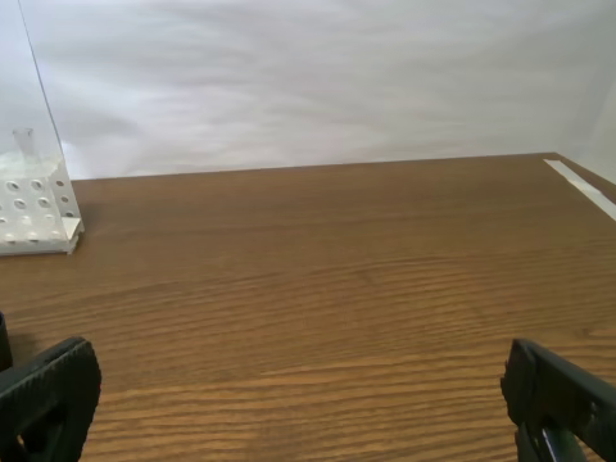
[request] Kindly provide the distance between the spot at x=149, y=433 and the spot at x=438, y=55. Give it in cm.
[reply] 57.8 centimeters
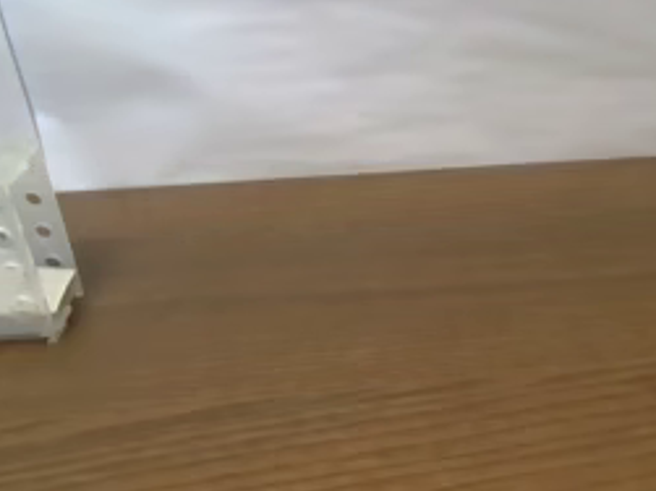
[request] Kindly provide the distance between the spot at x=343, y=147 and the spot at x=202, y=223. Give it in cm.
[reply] 11.5 centimeters
